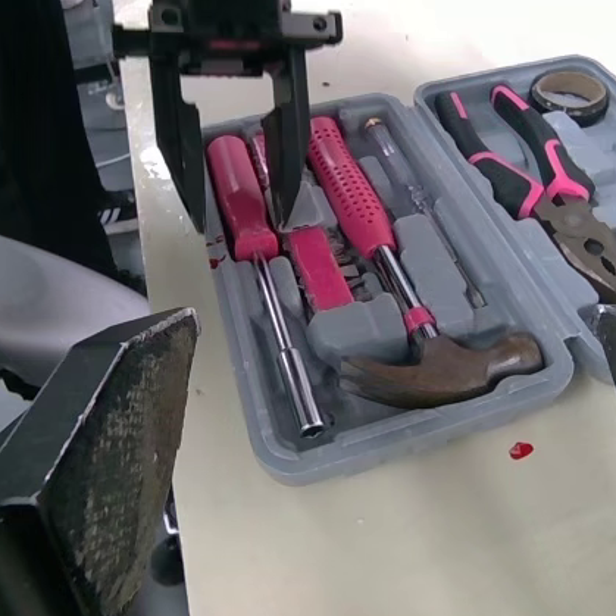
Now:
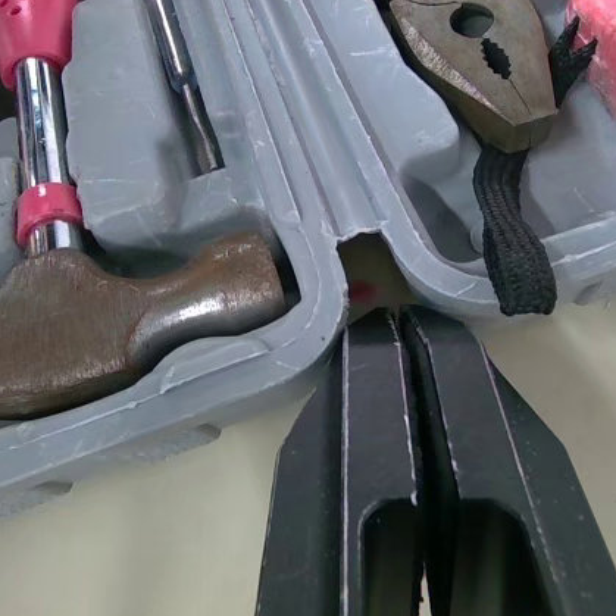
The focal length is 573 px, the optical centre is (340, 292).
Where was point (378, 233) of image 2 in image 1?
[577, 337]
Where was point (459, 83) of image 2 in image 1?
[594, 275]
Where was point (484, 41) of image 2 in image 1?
[601, 257]
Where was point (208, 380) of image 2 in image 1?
[528, 389]
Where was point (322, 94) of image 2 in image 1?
[538, 276]
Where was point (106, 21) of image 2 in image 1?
[417, 230]
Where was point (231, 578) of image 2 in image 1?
[525, 484]
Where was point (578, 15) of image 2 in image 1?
out of view
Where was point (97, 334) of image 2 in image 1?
[472, 371]
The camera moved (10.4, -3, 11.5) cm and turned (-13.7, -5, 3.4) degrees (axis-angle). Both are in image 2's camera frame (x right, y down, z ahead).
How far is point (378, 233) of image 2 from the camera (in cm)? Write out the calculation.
Match in image 1: (577, 337)
Lens distortion: small
With the camera's turn undone = (577, 337) rotated by (13.7, 5, -3.4) degrees = (640, 181)
Parallax in x = 640 - 378 = 262 px
Pixels from centre = 640 - 340 = 300 px
Depth = (focal length · move right - pixels from centre · move ahead) / parallax = (573 · 10.4 - 300 · 11.5) / 262 = (5959.2 - 3450) / 262 = 2509.2 / 262 = 9.6 cm
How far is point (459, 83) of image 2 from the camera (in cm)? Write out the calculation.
Match in image 1: (594, 275)
Lens distortion: small
With the camera's turn undone = (594, 275) rotated by (13.7, 5, -3.4) degrees = (663, 112)
Parallax in x = 663 - 459 = 204 px
Pixels from centre = 663 - 340 = 323 px
Depth = (focal length · move right - pixels from centre · move ahead) / parallax = (573 · 10.4 - 323 · 11.5) / 204 = (5959.2 - 3714.5) / 204 = 2244.7 / 204 = 11.0 cm
